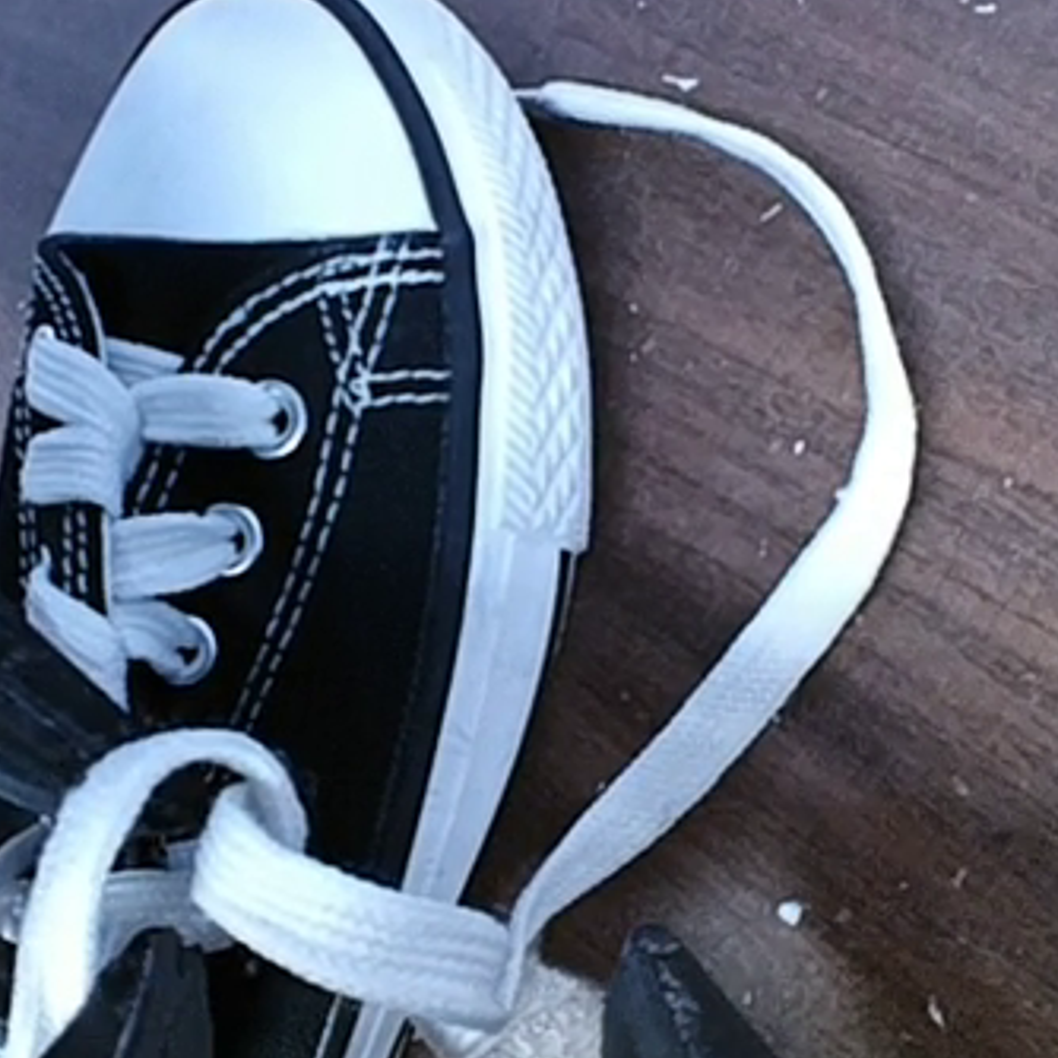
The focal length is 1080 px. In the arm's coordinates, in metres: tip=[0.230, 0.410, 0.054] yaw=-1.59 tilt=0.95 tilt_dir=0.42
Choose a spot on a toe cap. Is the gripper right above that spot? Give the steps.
Toe cap: at (258, 125)
Where the gripper would land: (400, 977)
Gap right in the image: about -0.018 m
Gap up in the image: about 0.105 m
Image right, in the arm's axes = (cos(yaw), sin(yaw)) = (cos(-1.59), sin(-1.59)) = (-0.019, -1.000)
Image up, in the arm's axes = (-sin(yaw), cos(yaw)) = (1.000, -0.019)
Move = gap right * image right + gap up * image up = -0.018 * (-0.019, -1.000) + 0.105 * (1.000, -0.019) = (0.105, 0.016) m
Goal = tip + move = (0.230, 0.410) + (0.105, 0.016) = (0.335, 0.426) m
Length of the move = sqrt(0.105^2 + 0.016^2) = 0.106 m
Lined up (within 0.02 m)? 0.106 >= 0.02, so no
